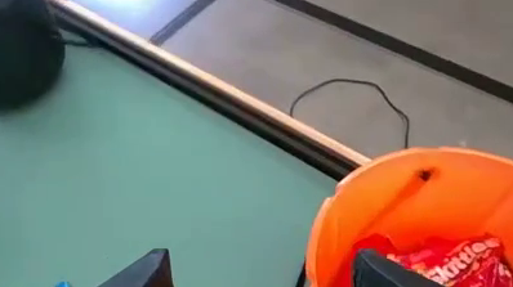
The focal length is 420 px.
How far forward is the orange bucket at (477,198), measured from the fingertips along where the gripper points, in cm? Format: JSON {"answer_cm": 19}
